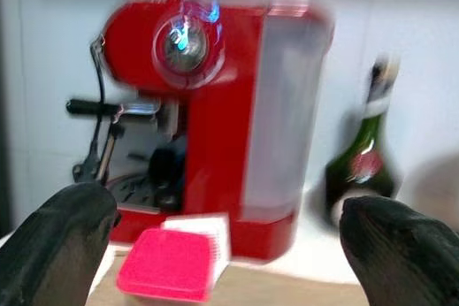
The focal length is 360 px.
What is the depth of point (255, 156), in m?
0.385
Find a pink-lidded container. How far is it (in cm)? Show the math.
Location: (166, 271)
Opposite edges: (120, 290), (202, 303)
Size in the image = √((202 − 120)² + (303 − 290)²) = 83 px
True size ≈ 5.4 cm
Distance from the camera = focal length × true size / size in the image = 360 × 5.4 / 83 = 23.4 cm
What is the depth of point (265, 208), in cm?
39.9
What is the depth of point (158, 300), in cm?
23.0
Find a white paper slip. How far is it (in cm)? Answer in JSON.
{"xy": [213, 225], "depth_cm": 40.1}
